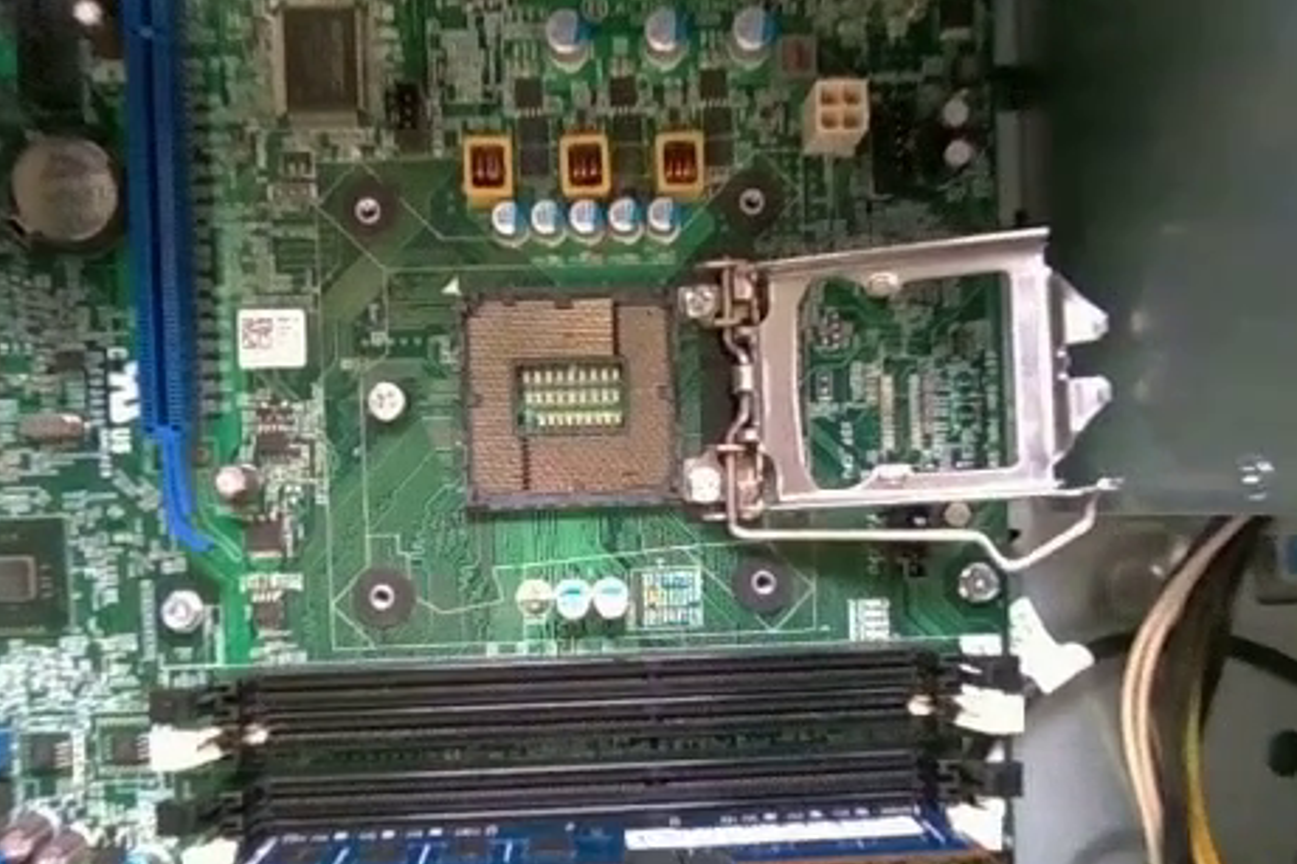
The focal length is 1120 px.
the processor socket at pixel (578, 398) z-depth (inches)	8.5
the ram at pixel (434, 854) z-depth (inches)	7.9
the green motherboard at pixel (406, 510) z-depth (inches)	8.6
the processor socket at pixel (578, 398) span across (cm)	4.0
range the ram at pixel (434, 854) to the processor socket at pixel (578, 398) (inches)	3.5
